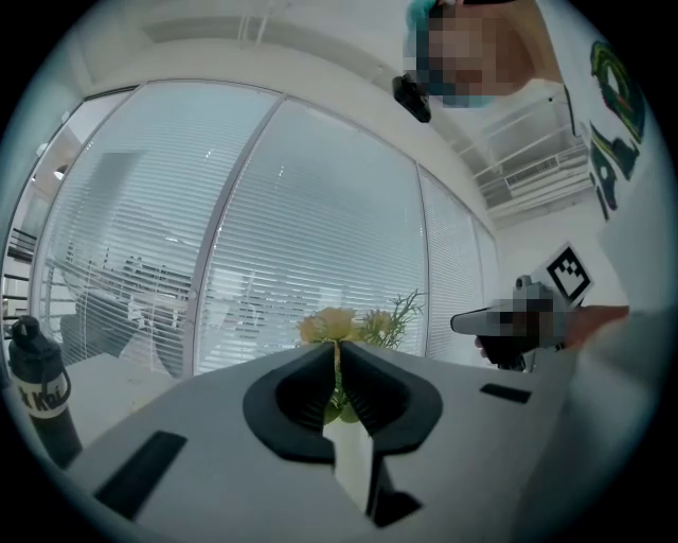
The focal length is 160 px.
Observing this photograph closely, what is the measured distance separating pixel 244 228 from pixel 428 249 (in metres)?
0.993

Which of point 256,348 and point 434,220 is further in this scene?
point 434,220

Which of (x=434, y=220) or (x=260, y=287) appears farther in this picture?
(x=434, y=220)

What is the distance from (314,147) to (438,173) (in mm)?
1231

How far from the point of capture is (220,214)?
1.508 feet

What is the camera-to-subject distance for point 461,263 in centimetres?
115.1

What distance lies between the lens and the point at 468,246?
129.5cm

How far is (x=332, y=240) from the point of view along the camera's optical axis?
638 mm

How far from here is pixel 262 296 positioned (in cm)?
49.7

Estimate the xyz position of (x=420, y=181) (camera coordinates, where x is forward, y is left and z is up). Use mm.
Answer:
(1031, -602, 659)

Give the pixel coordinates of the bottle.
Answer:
(37, 392)

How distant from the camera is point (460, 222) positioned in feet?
4.189

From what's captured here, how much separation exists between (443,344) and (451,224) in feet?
3.150

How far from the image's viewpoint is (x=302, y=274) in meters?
0.568

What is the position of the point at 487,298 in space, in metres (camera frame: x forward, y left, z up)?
(1.443, -1.716, -0.329)

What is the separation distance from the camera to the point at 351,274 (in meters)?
0.656

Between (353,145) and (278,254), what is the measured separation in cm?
76.3

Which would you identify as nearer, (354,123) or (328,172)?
(328,172)
